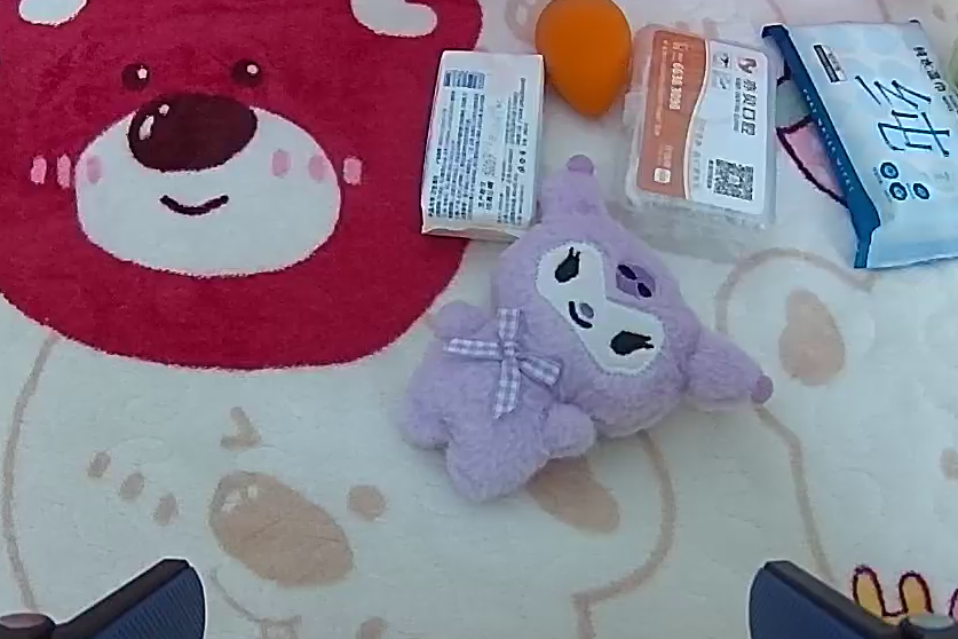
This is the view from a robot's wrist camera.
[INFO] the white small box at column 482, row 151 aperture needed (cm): 4.2
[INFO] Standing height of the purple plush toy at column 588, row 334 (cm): 3.3
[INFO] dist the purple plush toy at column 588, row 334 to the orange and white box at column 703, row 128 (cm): 10.0
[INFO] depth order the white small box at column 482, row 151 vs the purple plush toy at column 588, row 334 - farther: white small box
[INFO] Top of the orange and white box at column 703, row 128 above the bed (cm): 2.7
